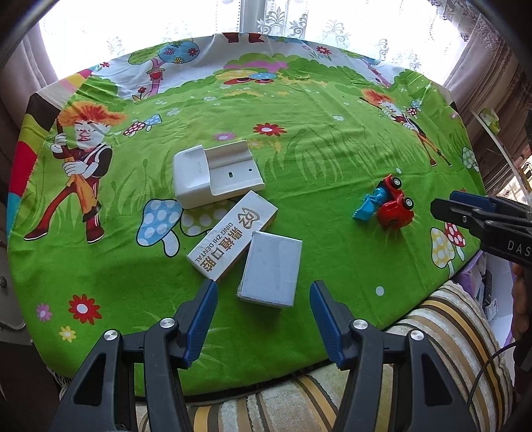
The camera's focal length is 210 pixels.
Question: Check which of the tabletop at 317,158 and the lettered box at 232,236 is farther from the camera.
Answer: the tabletop

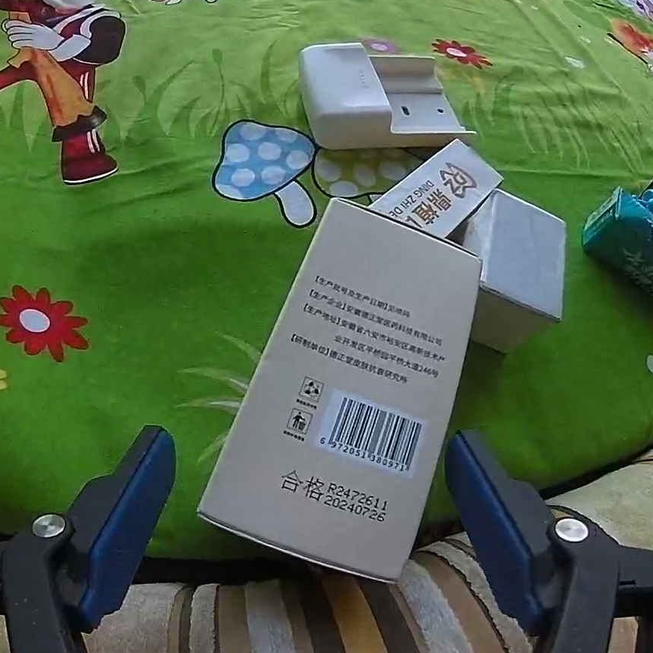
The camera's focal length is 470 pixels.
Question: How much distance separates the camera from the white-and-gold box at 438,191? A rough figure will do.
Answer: 7 inches

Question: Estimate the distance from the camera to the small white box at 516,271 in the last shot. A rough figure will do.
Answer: 6 inches

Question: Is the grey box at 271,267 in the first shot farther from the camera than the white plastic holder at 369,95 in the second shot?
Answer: nope

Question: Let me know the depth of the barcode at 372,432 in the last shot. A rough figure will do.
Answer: 4 inches

